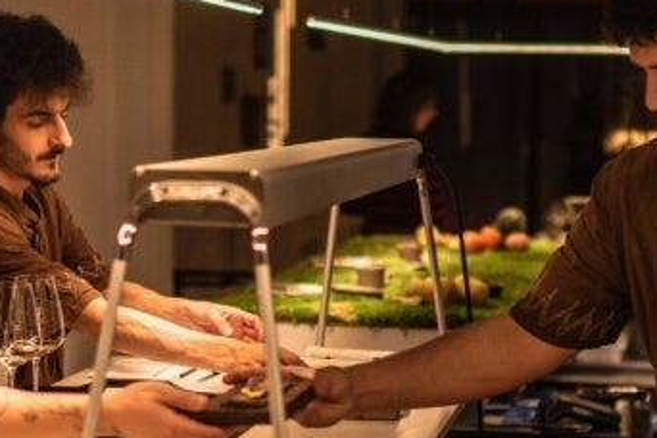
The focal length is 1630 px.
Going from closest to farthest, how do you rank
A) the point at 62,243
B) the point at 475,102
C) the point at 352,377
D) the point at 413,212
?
the point at 352,377
the point at 62,243
the point at 413,212
the point at 475,102

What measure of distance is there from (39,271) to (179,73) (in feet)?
21.8

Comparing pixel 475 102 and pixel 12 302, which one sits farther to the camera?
pixel 475 102

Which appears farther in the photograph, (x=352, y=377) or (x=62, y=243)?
(x=62, y=243)

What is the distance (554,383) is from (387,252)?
1903 mm

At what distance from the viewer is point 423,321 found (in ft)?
17.2

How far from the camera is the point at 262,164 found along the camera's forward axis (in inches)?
86.7

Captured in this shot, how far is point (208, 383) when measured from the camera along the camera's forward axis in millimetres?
3379

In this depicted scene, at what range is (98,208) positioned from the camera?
27.9 ft

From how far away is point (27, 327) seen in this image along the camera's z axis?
110 inches

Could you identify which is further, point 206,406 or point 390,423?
point 390,423

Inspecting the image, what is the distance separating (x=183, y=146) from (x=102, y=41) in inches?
66.8

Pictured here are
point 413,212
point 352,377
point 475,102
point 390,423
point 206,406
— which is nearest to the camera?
point 206,406

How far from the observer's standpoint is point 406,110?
9543 mm

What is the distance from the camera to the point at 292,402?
261cm

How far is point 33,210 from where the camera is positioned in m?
3.90

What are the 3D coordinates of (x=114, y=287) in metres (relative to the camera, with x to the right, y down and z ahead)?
(-0.27, 0.09, 2.07)

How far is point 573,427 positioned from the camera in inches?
188

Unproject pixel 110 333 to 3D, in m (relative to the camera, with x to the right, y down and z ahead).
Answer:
(-0.28, 0.15, 2.11)

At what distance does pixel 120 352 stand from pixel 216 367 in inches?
15.0

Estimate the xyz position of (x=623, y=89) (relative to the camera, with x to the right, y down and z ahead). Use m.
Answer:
(1.50, -0.66, 8.38)

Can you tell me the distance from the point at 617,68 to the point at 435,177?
11.3 meters

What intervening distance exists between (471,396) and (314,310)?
2.30 m
